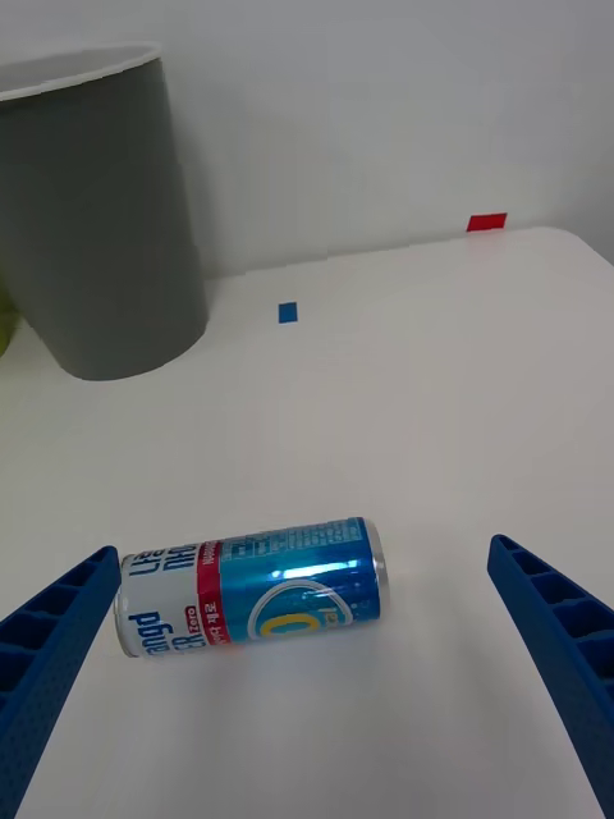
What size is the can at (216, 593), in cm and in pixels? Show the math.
Real span ≈ 13.4 cm
Edge pixels: (114, 610), (386, 567)
Apparent span = √((386 − 114)² + (610 − 567)²) = 275 px
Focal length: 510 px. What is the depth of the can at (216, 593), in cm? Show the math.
Depth = focal length × real span ÷ apparent span = 510 × 13.4 ÷ 275 = 24.9 cm
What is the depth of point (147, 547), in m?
0.32
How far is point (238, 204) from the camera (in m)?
0.54
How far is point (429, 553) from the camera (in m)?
0.29
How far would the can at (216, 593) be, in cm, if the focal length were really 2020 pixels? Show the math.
Depth = focal length × real span ÷ apparent span = 2020 × 13.4 ÷ 275 = 98.4 cm
